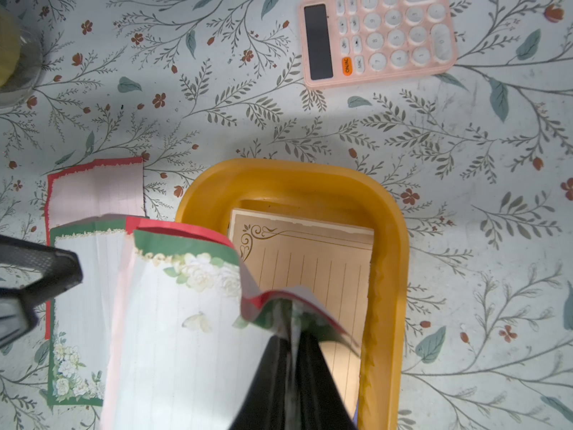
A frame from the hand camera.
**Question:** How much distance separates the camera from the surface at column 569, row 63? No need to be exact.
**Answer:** approx. 20cm

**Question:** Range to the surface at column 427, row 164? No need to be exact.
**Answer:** approx. 22cm

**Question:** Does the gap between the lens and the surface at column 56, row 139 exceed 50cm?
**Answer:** no

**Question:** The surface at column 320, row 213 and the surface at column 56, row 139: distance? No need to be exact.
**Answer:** approx. 32cm

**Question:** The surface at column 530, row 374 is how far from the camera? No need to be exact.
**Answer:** approx. 19cm

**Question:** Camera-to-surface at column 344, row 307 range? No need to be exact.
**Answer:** approx. 20cm

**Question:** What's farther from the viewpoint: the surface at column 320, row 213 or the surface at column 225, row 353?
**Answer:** the surface at column 320, row 213

